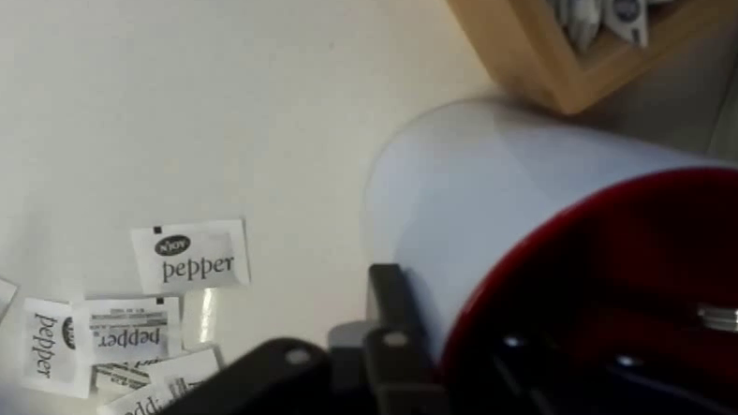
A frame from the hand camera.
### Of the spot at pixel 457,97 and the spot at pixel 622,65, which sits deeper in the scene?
the spot at pixel 457,97

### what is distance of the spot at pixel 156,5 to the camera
20.6 cm

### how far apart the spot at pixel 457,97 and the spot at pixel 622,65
6.6 cm

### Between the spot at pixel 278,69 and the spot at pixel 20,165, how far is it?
8.9 cm

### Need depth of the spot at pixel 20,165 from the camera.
21.3 cm

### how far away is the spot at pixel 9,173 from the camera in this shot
21.3 cm

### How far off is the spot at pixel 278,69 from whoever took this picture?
21.9 cm

